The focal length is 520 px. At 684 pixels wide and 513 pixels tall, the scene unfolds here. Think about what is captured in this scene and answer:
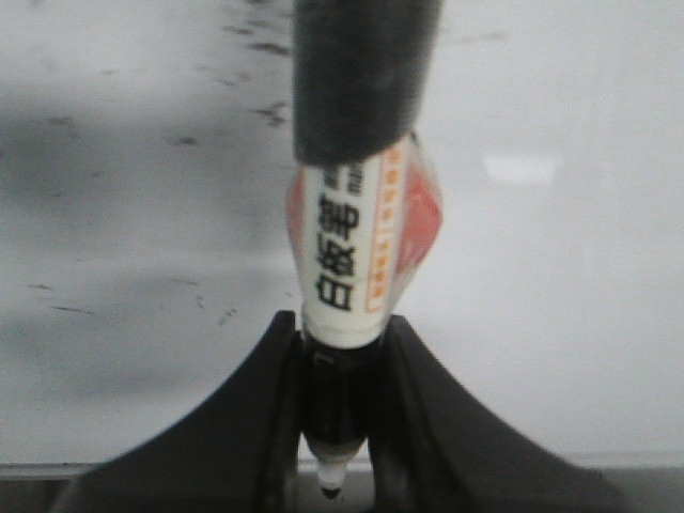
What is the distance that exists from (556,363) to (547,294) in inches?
2.03

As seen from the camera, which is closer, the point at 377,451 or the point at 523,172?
the point at 377,451

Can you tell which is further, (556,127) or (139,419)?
(139,419)

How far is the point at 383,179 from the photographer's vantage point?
0.253ft

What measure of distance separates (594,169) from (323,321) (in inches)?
3.64

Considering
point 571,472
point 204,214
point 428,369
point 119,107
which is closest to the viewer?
point 571,472

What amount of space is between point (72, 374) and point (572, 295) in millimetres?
194

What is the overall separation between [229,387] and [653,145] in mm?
121

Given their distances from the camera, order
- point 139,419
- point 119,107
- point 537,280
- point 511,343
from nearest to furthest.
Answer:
point 119,107
point 537,280
point 511,343
point 139,419

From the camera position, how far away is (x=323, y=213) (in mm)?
81

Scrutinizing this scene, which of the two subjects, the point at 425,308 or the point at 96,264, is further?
the point at 425,308

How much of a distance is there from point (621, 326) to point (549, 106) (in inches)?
4.33

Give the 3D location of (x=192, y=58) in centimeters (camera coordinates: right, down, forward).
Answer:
(-3.3, -3.9, 11.6)

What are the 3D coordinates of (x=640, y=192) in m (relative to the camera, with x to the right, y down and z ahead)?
(0.084, -0.011, 0.149)

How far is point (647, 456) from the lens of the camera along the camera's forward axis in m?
0.30

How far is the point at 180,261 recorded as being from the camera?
0.17m

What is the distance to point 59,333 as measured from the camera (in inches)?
7.54

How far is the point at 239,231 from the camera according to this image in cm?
15.6

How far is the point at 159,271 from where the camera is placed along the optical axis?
0.17 meters

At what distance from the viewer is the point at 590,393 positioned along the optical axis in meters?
0.24

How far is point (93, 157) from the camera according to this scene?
0.14 metres

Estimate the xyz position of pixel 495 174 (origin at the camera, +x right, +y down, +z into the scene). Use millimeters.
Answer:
(41, -16, 143)

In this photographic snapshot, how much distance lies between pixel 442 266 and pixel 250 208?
6.4 centimetres
